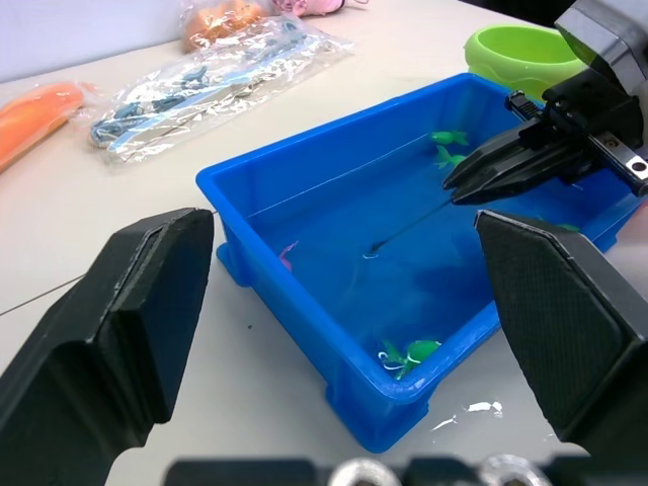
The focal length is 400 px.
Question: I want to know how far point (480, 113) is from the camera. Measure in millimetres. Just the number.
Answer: 361

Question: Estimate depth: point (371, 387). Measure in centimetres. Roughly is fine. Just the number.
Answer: 16

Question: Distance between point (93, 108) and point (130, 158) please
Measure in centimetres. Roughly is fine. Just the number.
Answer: 10

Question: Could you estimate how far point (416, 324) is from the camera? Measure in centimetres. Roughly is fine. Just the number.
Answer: 25

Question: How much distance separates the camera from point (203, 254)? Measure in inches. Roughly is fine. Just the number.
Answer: 4

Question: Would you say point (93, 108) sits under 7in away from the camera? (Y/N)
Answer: N

